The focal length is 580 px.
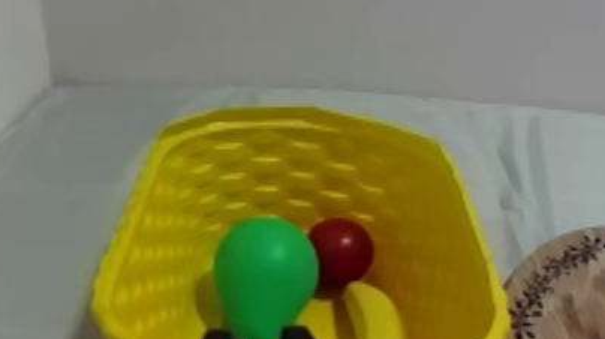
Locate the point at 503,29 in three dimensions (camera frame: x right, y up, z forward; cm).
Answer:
(23.2, 16.2, 62.3)

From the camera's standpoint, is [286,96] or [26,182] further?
[286,96]

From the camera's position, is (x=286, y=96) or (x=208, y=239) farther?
(x=286, y=96)

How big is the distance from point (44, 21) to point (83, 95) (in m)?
0.112

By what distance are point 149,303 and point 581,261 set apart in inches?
12.71

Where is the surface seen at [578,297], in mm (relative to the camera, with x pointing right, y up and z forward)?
(203, -88, 379)

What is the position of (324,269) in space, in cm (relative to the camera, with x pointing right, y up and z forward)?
(1.5, -6.6, 38.4)

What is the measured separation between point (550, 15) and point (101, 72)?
0.554 m

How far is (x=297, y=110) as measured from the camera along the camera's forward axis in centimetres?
39.7

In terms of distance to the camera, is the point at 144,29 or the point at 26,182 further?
the point at 144,29

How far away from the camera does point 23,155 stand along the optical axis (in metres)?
0.570

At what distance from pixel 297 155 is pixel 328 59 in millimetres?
290

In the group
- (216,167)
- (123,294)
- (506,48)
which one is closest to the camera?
(123,294)

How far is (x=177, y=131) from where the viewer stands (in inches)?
15.02

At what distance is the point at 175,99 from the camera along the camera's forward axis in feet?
2.208

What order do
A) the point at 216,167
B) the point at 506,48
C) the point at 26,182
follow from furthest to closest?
the point at 506,48 > the point at 26,182 > the point at 216,167

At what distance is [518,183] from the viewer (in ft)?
1.689

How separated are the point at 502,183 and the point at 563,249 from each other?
10.6cm

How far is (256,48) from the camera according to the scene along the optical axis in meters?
0.674

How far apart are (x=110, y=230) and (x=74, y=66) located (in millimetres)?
336

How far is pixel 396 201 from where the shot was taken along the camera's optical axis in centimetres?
38.8

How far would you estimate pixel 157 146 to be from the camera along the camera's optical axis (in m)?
0.366

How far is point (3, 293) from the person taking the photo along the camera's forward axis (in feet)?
1.298
